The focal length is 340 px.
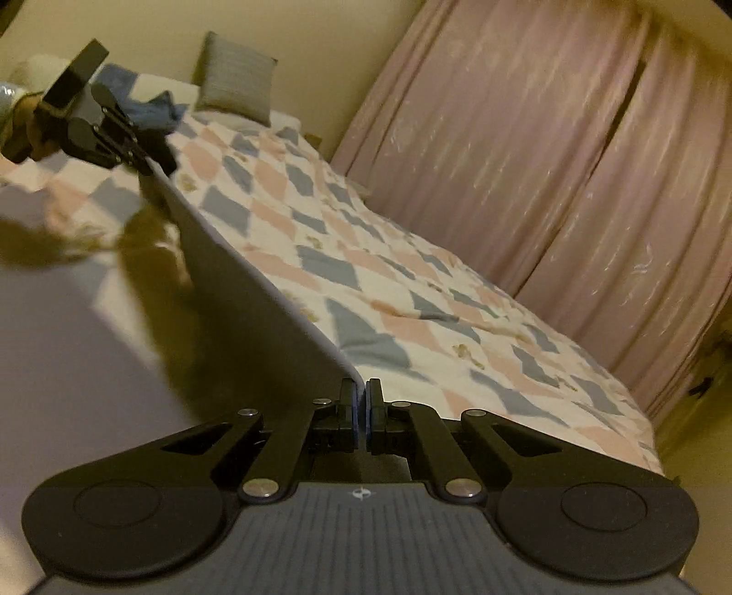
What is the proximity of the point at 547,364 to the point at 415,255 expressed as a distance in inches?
19.76

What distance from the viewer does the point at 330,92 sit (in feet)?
5.762

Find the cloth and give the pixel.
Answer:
[91, 330]

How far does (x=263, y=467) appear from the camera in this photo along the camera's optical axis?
6.4cm

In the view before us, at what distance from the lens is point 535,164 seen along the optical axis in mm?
1503

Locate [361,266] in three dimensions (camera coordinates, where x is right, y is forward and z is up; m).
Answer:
(-0.006, 0.720, 0.097)

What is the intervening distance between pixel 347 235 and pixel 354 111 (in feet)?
5.196

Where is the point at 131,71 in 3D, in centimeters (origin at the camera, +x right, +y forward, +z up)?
(-85.5, 79.6, 88.4)

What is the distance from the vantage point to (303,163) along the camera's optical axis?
3.715 feet

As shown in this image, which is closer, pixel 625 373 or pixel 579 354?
pixel 579 354

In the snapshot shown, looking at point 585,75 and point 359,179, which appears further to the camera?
point 359,179

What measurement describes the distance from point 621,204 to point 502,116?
790mm

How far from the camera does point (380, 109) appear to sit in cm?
187.9

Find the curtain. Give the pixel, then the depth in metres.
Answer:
(526,160), 1.528 metres

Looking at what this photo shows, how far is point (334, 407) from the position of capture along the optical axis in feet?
0.352

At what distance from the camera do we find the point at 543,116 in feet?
4.661

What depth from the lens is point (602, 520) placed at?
0.041 m

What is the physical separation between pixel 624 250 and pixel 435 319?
1.348 m

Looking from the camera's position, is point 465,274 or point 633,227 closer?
point 465,274
